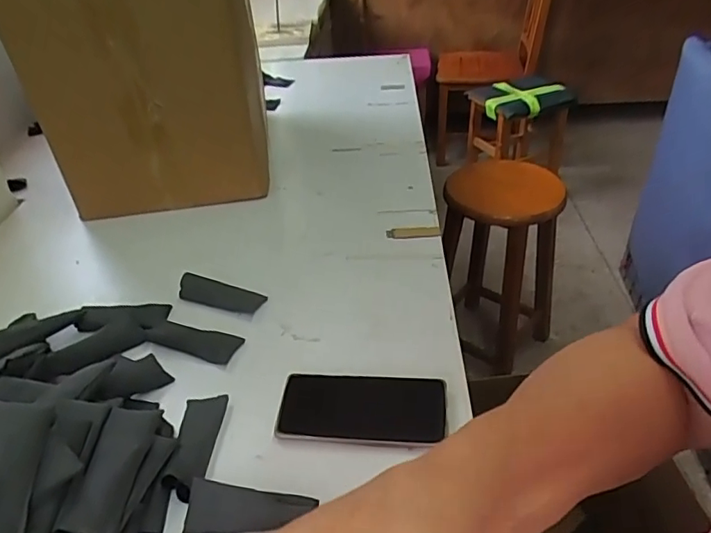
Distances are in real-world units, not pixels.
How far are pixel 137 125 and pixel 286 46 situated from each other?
866 millimetres

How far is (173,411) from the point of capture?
0.539m

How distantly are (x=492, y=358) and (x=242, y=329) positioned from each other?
100.0 cm

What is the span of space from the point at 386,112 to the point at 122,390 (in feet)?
2.791

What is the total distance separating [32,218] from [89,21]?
42.9 centimetres

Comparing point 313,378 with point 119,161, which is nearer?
point 313,378

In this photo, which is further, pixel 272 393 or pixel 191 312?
pixel 191 312

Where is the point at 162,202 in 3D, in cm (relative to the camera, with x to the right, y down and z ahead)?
(-30.5, -10.0, 82.8)

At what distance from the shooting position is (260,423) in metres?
0.515

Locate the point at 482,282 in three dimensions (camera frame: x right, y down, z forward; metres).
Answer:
(0.398, 0.051, 1.640)

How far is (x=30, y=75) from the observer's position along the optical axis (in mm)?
688

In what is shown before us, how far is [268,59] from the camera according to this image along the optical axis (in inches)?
52.99

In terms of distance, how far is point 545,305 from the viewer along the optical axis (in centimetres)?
158.9

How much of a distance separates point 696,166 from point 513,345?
2.426 feet

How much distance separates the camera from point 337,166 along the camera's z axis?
3.055 ft

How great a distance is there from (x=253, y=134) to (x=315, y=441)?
545 mm

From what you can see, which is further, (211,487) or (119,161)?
(119,161)

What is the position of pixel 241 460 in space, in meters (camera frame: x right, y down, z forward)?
(-0.106, 0.181, 0.490)

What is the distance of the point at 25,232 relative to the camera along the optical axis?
36.17 inches

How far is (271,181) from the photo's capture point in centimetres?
91.1

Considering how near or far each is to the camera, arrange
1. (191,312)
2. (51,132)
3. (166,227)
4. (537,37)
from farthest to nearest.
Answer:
(537,37) → (166,227) → (51,132) → (191,312)

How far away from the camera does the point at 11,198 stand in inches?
35.03

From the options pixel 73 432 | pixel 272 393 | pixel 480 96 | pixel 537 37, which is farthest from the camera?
pixel 537 37
